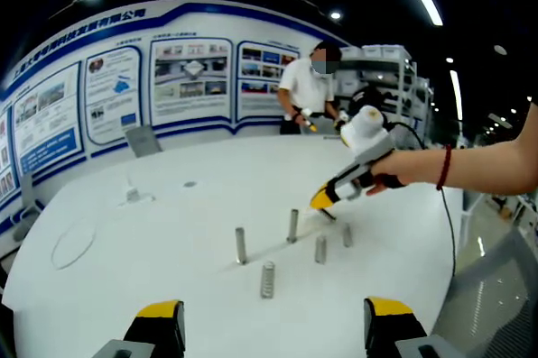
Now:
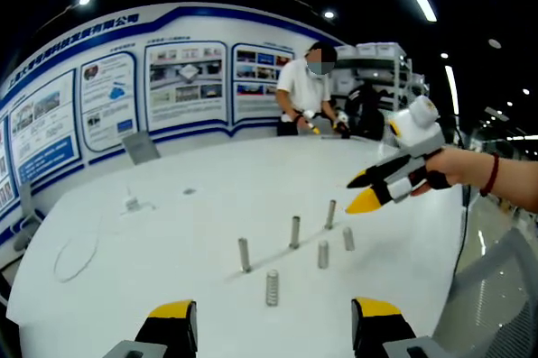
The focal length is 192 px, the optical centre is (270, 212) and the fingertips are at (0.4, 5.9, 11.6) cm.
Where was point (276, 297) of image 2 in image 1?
[271, 289]
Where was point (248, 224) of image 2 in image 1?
[246, 215]
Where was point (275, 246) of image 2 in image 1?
[273, 239]
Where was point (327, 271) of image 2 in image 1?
[324, 266]
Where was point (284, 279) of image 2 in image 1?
[281, 272]
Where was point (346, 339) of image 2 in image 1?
[348, 335]
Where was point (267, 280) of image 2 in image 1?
[263, 272]
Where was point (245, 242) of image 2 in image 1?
[242, 232]
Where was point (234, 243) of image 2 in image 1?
[231, 233]
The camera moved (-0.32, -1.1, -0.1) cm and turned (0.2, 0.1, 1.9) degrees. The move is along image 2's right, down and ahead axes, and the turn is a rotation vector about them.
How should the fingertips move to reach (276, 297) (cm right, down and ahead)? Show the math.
Match in image 1: (271, 289)
Lens distortion: small
Without the rotation = (271, 289) rotated by (-0.2, -0.1, -1.9) degrees = (273, 290)
Shift in y = 290 − 297 = -7 px, too small to triangulate
Depth ≈ 22.9 cm
Right of the camera ≈ 0.7 cm
Down from the camera ≈ 11.0 cm
Offset = (right, down, depth) − fingertips = (0.7, 11.0, 22.9) − (0.4, 5.9, 11.6) = (0.3, 5.1, 11.3) cm
If I closed now, would that point be between the fingertips? no
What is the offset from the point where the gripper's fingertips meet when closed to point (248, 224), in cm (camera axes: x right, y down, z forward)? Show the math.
Match in image 1: (246, 215)
Lens distortion: small
Without the rotation = (246, 215) rotated by (-0.2, -0.1, -1.9) degrees = (246, 216)
Shift in y = 216 − 224 = -8 px, too small to triangulate
Depth ≈ 37.6 cm
Right of the camera = (x − centre x) × depth / focal length = (248 − 270) × 37.6 / 192 = -4.3 cm
Down from the camera = (y − centre y) × depth / focal length = (224 − 212) × 37.6 / 192 = 2.4 cm
Offset = (right, down, depth) − fingertips = (-4.3, 2.4, 37.6) − (0.4, 5.9, 11.6) = (-4.7, -3.5, 26.0) cm
If I closed now, would that point be between the fingertips? no
